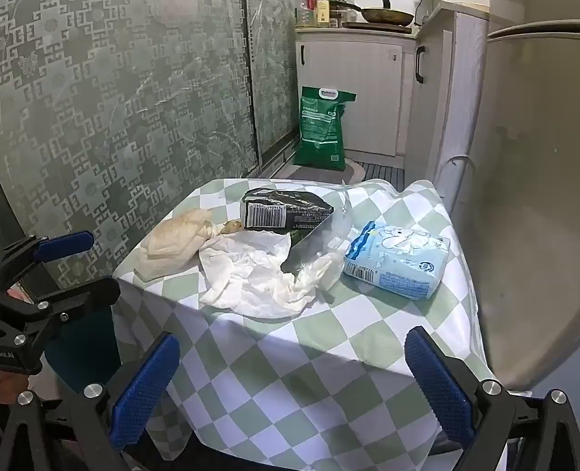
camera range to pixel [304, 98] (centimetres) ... 129.8
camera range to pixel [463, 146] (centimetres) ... 45.5
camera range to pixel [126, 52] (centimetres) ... 42.3
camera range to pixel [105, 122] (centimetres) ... 44.2
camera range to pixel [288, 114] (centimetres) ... 142.6
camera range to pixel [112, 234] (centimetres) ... 52.7
